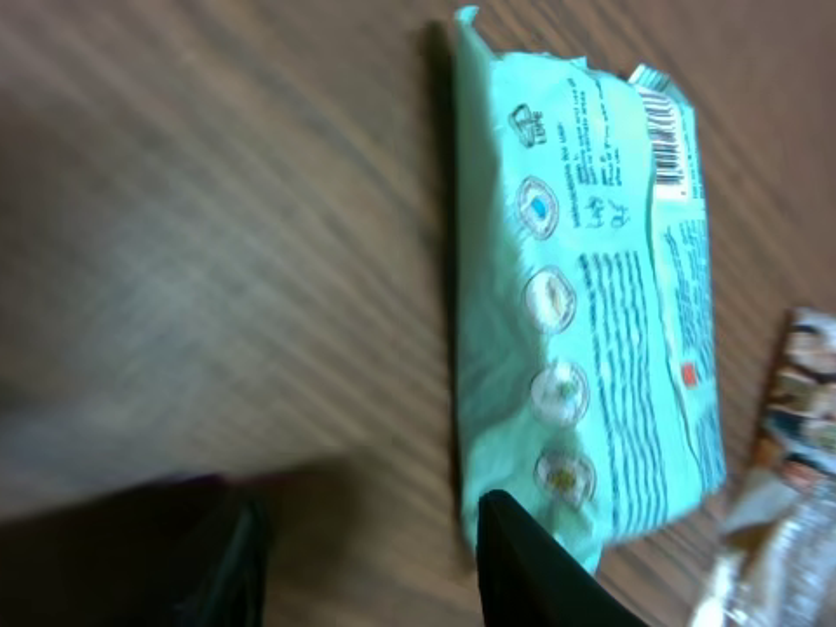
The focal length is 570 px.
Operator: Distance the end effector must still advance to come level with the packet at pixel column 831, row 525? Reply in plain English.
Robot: Projected onto the approach axis, the distance from the fingertips to the packet at pixel column 831, row 525 comes to 78 millimeters.
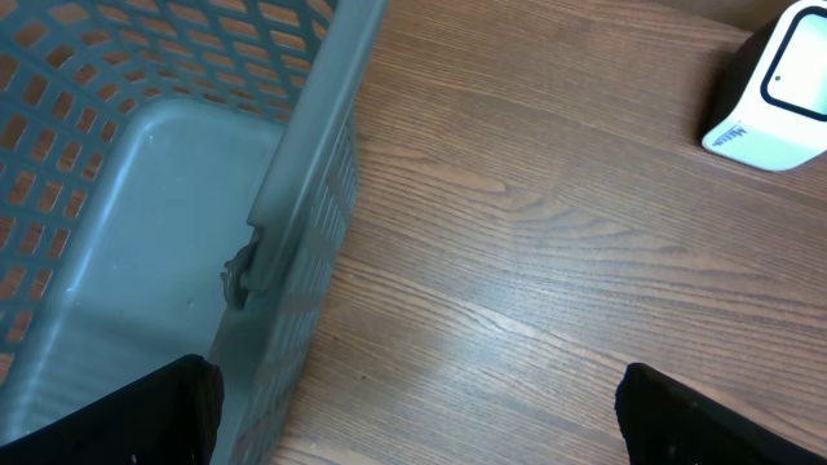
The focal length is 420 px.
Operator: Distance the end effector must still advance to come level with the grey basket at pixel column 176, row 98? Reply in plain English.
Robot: Projected onto the approach axis, the distance from the fingertips to the grey basket at pixel column 176, row 98 comes to 342 millimeters.
